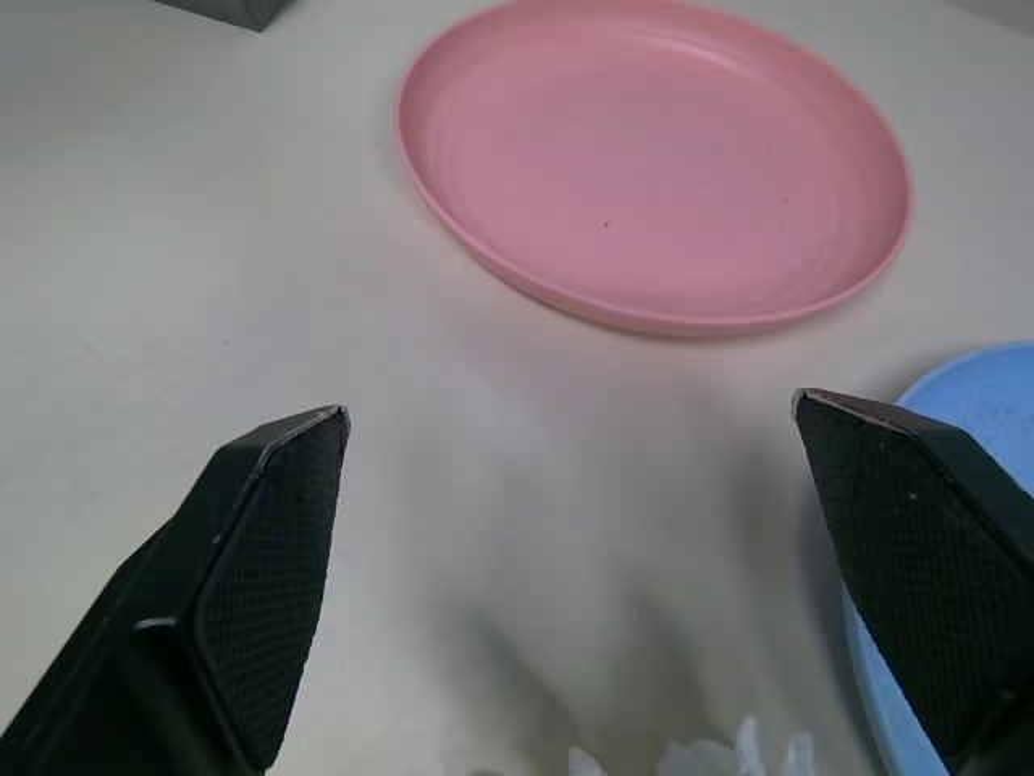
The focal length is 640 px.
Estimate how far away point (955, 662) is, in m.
0.066
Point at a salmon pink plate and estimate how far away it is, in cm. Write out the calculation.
Location: (655, 165)
Edge pixels: (409, 168), (907, 168)
Size in pixels = 907 - 409 = 498 px
True size: about 20.6 cm
Depth = focal length * true size / size in pixels = 640 * 20.6 / 498 = 26.5 cm
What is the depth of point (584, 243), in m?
0.238
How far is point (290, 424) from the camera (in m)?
0.085
